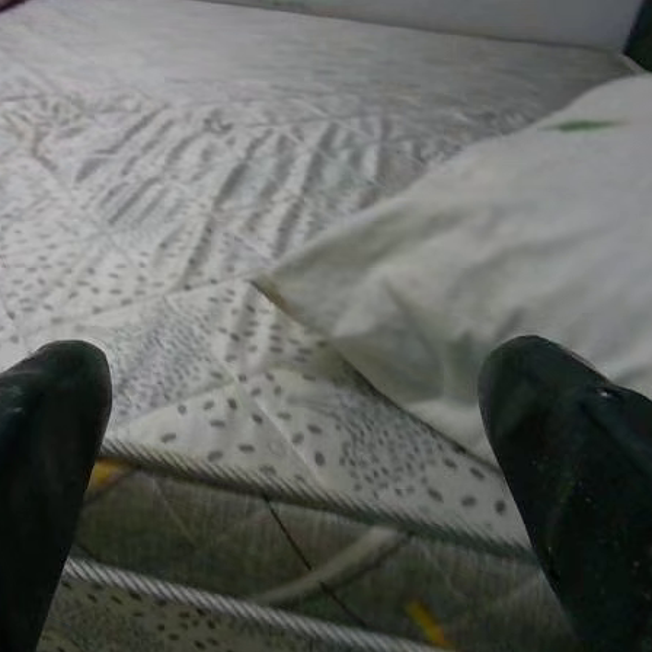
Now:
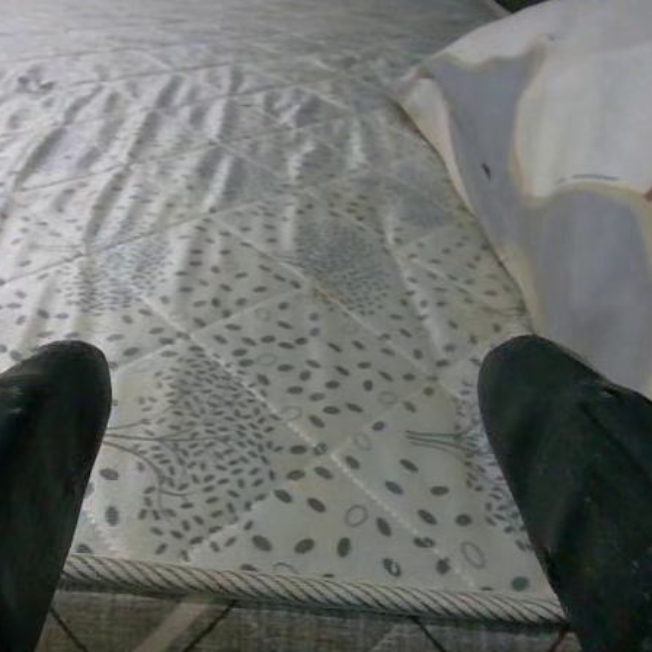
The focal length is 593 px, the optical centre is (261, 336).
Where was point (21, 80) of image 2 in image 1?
[205, 121]
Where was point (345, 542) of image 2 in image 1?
[500, 504]
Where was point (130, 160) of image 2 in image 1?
[303, 193]
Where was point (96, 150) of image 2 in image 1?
[274, 183]
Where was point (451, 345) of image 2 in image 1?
hidden
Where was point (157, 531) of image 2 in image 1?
[354, 475]
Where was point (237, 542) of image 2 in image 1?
[416, 491]
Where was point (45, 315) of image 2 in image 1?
[252, 309]
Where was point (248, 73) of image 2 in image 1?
[396, 123]
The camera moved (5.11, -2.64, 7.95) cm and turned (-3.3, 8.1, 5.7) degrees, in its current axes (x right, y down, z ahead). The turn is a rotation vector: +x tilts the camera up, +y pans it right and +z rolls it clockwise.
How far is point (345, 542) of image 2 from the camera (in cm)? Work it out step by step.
Same point in image 1: (500, 504)
Lens distortion: small
With the camera's turn undone = (500, 504) rotated by (3.3, -8.1, -5.7) degrees = (418, 442)
Disparity in y = 442 - 542 = -100 px
Pixels from centre = 442 - 336 = 106 px
Depth = (focal length * move down - pixels from centre * move ahead) / disparity = (593 * (-2.64) - 106 * 7.95) / (-100) = (-1565.52 - 842.7) / (-100) = -2408.22 / (-100) = 24.1 cm
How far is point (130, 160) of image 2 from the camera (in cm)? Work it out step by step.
Same point in image 1: (303, 193)
Lens distortion: small
With the camera's turn undone = (303, 193) rotated by (3.3, -8.1, -5.7) degrees = (203, 157)
Disparity in x = 203 - 130 = 73 px
Pixels from centre = 203 - 261 = -58 px
Depth = (focal length * move right - pixels from centre * move ahead) / disparity = (593 * 5.11 - (-58) * 7.95) / 73 = (3030.23 - (-461.1)) / 73 = 3491.33 / 73 = 47.8 cm
